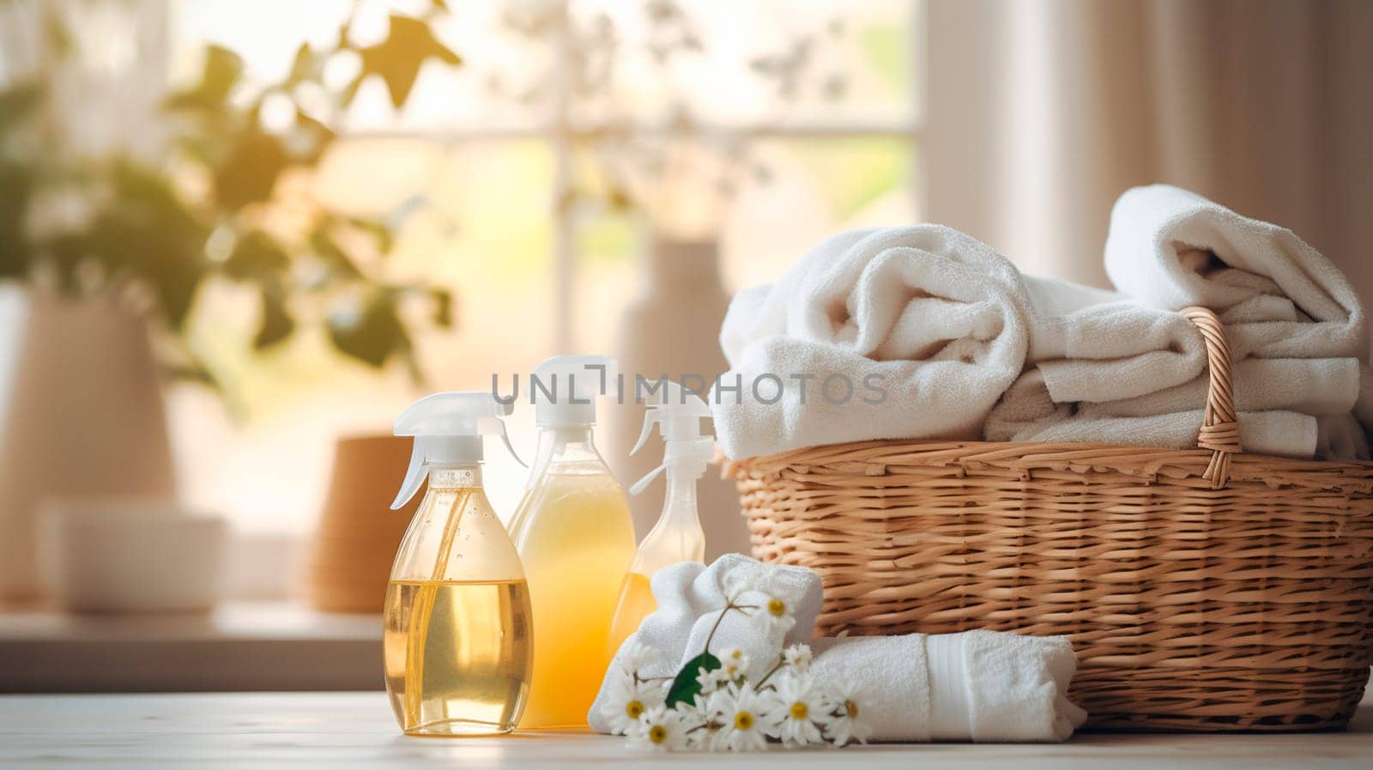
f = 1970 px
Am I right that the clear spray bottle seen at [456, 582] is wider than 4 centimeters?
yes
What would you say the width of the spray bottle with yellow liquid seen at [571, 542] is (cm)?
7.0
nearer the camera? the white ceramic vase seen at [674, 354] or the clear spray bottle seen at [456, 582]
clear spray bottle
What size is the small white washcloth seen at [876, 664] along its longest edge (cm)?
23.7
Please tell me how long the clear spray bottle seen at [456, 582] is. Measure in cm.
18.7
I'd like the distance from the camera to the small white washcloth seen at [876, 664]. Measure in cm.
105.5
